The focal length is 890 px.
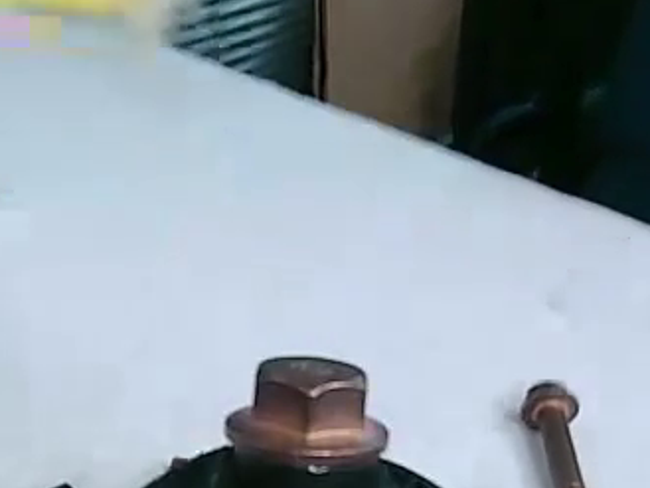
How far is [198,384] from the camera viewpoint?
0.31 metres

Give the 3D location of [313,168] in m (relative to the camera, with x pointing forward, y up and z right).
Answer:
(0.468, 0.039, -0.006)

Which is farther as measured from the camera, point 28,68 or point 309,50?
point 309,50

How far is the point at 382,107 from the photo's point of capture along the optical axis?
143.3 centimetres

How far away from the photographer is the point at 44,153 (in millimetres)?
443

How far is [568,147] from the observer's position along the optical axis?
53.3cm

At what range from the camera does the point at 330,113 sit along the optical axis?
0.54 meters

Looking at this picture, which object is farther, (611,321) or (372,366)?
(611,321)

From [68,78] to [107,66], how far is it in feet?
0.11

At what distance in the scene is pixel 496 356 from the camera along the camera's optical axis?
0.34 metres

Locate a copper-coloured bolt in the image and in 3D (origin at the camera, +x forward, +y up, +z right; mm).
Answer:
[309, 413], at (106, -20, -2)

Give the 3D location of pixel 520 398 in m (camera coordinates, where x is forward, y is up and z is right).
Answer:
(0.323, -0.057, 0.072)

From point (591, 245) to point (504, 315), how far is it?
8.7 cm

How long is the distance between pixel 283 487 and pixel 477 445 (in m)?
0.21

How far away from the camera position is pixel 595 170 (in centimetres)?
50.2

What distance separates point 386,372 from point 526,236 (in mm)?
139

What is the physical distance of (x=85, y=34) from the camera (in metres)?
0.59

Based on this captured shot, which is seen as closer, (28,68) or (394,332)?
(394,332)
